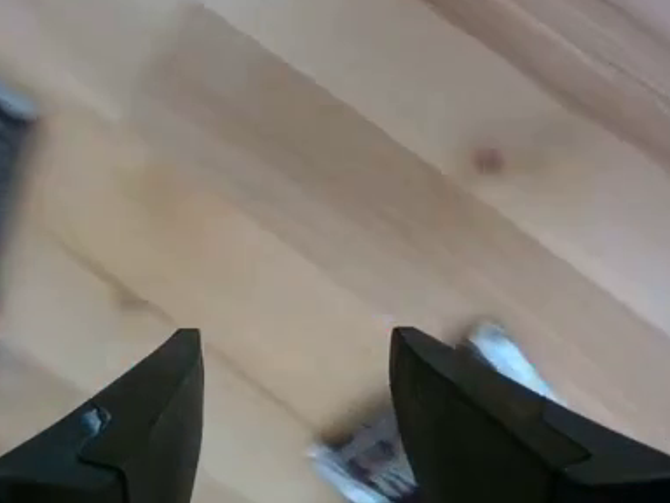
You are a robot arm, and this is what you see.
**For this image, is the camera closer to the spot at column 653, row 163 or not, when compared with the spot at column 506, row 458?**
no

**For this image, is the camera closer to the spot at column 143, row 9 or not, when compared with the spot at column 353, row 409?**
yes

**How far is the spot at column 433, row 261 from where the picture was taken? Give it in mm.**
about 172mm

**So how far away from us is the spot at column 18, row 343 in this picture? Give it in mm.**
about 189mm

**Find the distance between the spot at column 283, row 245 and the camera. Give it in mm.**
about 173mm

**What's the length of the vector from the spot at column 143, row 9 to the spot at column 18, row 343? Give it in mm.**
about 122mm

